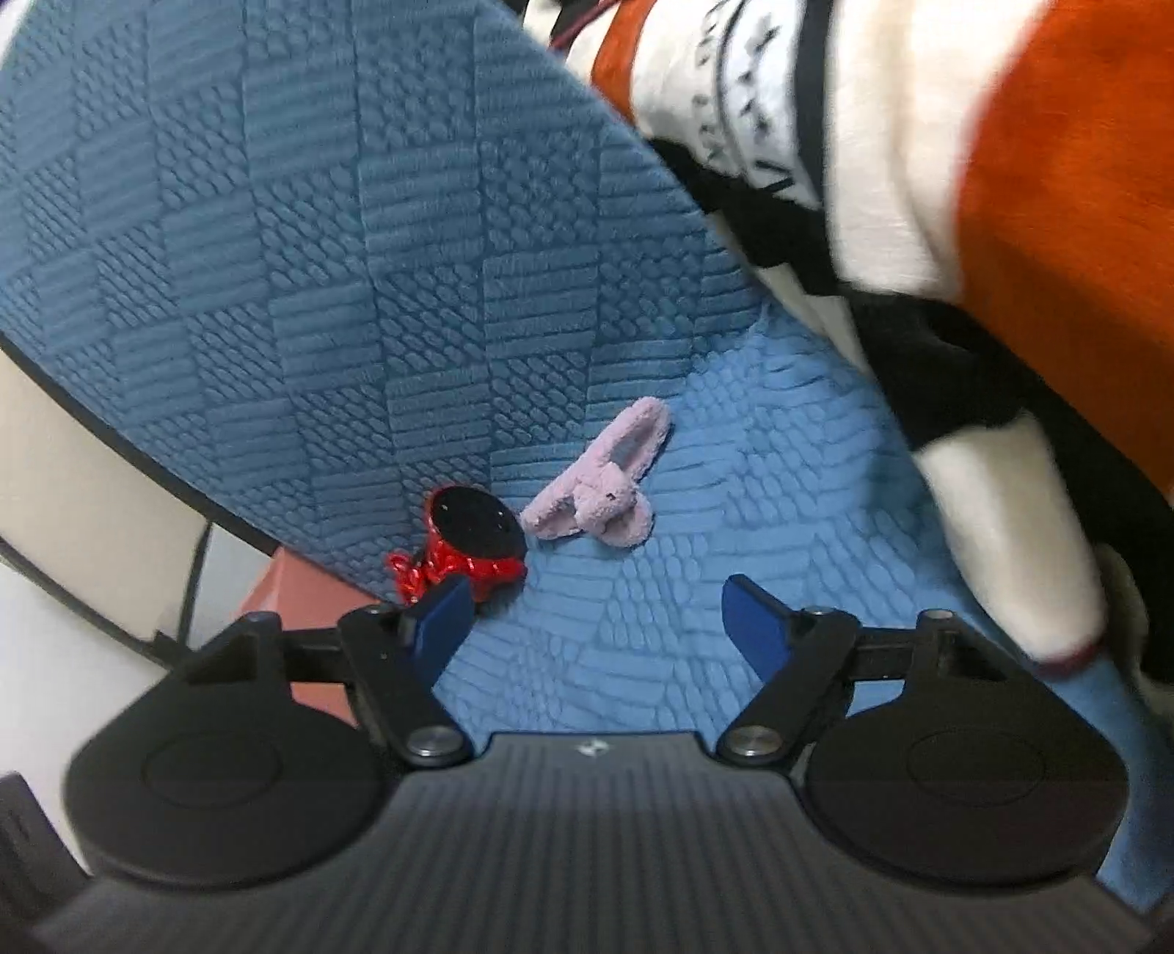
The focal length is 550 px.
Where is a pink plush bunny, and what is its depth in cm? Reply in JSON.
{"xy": [596, 498], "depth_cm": 28.0}
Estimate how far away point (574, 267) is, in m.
0.262
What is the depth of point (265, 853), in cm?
3.4
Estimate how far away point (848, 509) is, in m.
0.214
